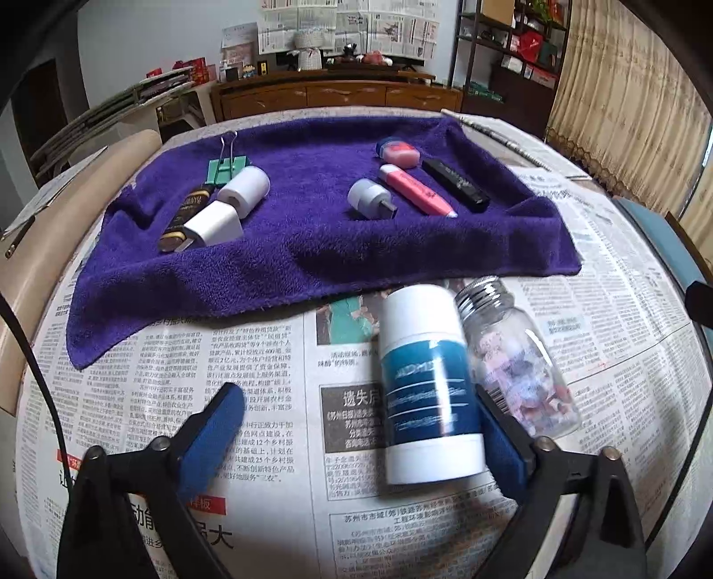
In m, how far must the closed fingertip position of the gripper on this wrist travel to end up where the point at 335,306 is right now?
0.040

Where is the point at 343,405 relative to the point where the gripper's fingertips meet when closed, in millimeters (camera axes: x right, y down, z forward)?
(-3, 7, -16)

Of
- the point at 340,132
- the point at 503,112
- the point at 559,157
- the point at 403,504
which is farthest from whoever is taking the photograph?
the point at 503,112

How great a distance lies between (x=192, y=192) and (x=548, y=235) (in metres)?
0.281

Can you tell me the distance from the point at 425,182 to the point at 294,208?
0.384 feet

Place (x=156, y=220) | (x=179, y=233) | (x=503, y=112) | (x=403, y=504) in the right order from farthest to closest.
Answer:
(x=503, y=112) > (x=156, y=220) > (x=179, y=233) > (x=403, y=504)

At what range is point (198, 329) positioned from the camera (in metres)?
0.133

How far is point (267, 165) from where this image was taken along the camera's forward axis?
0.236 metres

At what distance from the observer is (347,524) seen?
8.4cm

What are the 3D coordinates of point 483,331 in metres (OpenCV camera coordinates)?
(0.057, 0.009, 0.110)

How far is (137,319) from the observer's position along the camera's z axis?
0.421 ft

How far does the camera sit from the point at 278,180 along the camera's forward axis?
0.216 metres

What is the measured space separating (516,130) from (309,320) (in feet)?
2.037

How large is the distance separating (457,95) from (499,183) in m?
2.124

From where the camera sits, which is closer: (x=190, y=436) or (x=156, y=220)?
(x=190, y=436)

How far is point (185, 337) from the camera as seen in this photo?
130 millimetres

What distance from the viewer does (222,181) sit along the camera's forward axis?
21.1 centimetres

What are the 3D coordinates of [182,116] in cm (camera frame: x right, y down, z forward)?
(-118.8, -135.9, 127.6)

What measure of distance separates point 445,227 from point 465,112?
237.6cm

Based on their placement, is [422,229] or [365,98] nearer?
[422,229]

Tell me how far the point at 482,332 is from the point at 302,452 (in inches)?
3.63

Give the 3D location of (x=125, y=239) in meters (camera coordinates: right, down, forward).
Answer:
(-0.173, -0.054, 0.151)

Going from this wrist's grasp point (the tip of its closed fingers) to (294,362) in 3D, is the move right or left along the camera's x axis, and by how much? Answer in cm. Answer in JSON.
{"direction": "left", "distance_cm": 2.7}

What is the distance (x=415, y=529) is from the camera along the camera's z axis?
0.083 meters

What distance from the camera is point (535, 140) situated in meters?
0.403

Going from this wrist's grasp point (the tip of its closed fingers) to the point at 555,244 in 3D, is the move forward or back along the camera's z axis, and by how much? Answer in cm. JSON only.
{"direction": "forward", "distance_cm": 2.3}

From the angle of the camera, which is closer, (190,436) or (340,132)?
(190,436)
